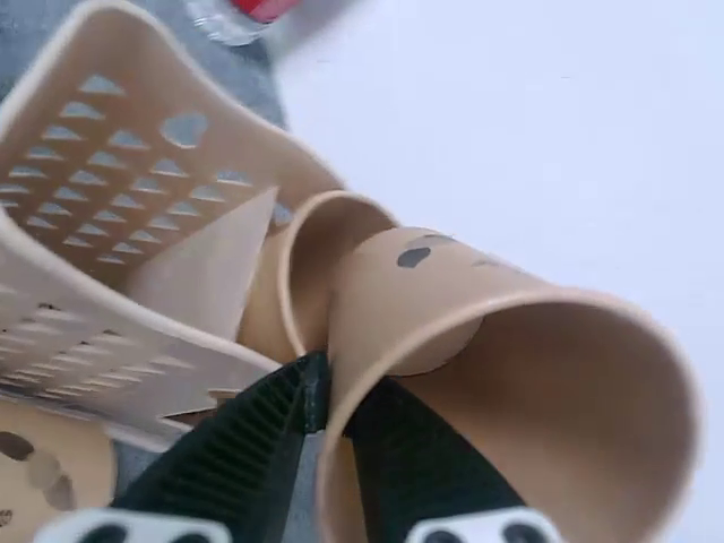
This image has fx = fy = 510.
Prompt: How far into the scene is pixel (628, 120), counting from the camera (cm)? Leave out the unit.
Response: 29.9

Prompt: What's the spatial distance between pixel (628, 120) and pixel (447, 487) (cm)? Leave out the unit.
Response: 28.3

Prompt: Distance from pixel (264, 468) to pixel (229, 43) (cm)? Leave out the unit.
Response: 39.2

